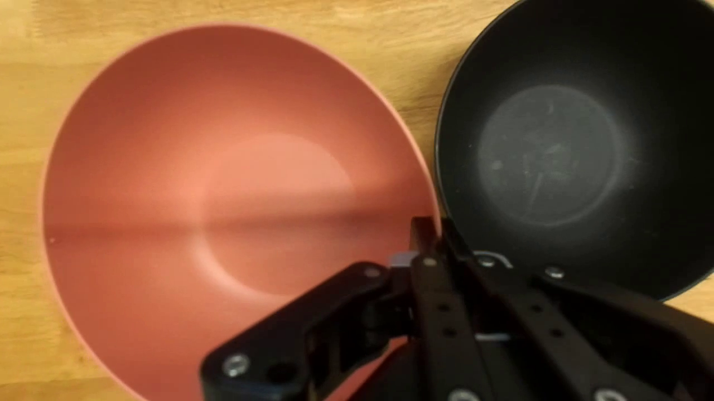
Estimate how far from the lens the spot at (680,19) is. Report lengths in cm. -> 20.6
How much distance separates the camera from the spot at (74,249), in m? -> 0.176
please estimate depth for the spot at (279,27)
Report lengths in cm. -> 27.7
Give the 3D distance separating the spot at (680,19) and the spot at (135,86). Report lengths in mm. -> 260
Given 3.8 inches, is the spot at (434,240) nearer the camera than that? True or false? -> false
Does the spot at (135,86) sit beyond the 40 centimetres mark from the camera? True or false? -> false
